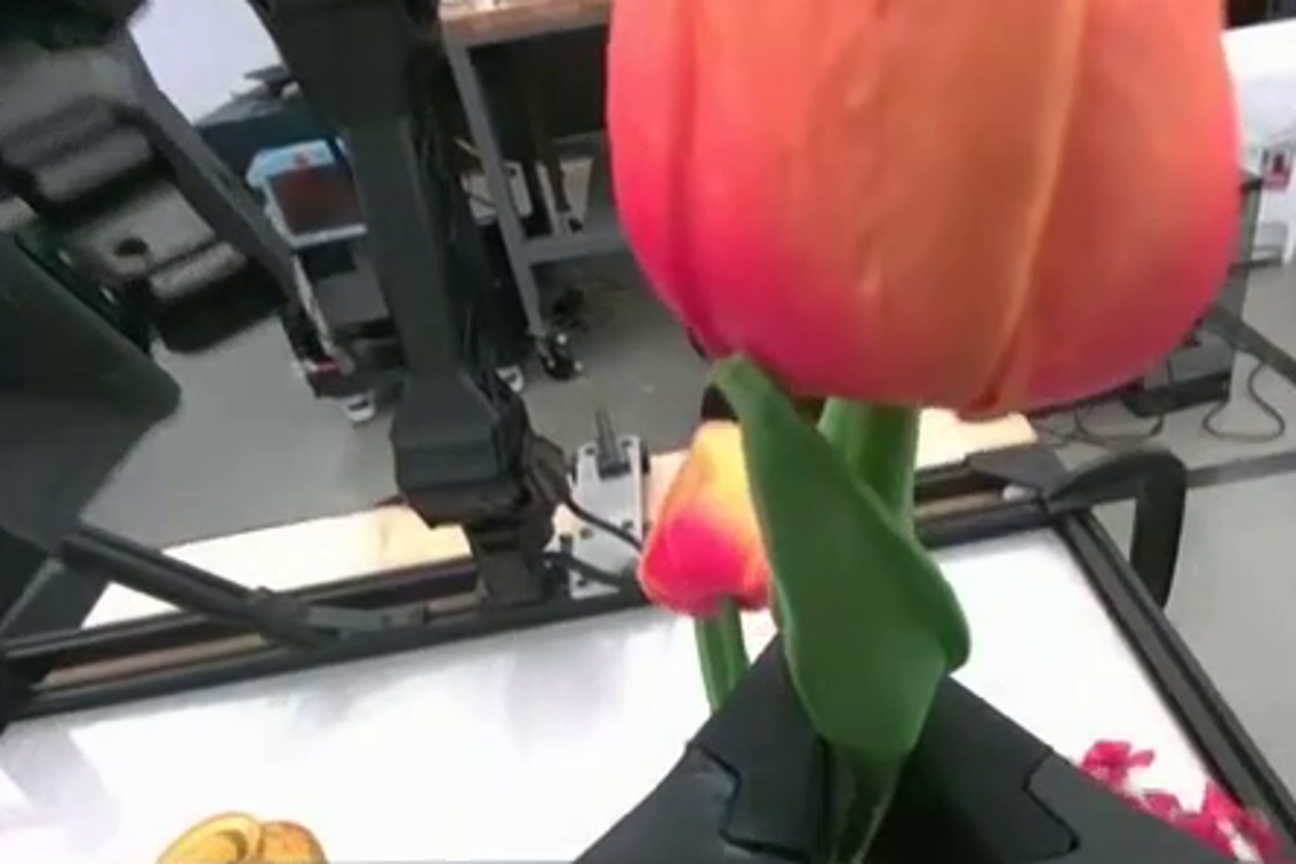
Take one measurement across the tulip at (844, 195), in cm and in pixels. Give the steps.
Physical size ~ 4.5 cm
Opposite edges: (620, 195), (1236, 195)
Size in pixels = 1236 - 620 = 616 px
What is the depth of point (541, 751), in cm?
54.1
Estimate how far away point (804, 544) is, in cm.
7.4
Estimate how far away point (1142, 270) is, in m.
0.067
